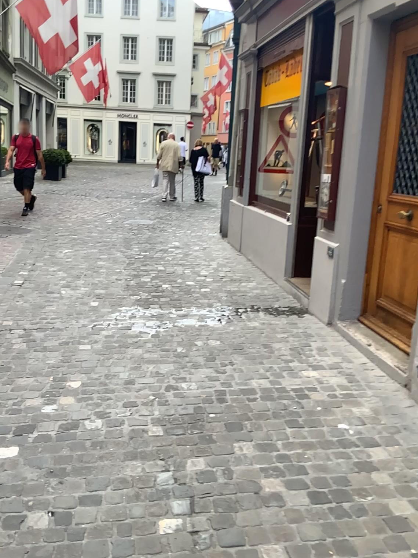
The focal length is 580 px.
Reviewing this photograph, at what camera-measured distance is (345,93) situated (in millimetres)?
4442

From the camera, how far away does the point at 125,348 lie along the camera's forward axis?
4034mm

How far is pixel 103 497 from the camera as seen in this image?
2387 millimetres

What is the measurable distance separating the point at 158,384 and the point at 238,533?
1403 mm

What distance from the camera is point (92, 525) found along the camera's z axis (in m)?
2.22

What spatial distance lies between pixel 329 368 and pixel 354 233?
1.19m

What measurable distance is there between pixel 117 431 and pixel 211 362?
3.50ft

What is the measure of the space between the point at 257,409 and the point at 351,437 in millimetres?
527

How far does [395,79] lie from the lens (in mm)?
4134

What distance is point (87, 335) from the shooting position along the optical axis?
4265 mm

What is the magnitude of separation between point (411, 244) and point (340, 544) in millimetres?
2373

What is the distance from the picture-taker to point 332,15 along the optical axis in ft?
15.6

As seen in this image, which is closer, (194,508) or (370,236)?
(194,508)

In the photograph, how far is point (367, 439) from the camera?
2.89 meters

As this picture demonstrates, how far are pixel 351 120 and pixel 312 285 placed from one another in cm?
135

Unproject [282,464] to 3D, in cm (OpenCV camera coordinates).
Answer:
(33, 84, 266)

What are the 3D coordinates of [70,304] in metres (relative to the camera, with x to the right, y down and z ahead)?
(-1.17, 0.22, 4.93)

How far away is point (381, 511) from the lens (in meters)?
2.35

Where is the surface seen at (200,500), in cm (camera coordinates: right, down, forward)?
(-4, 90, 239)
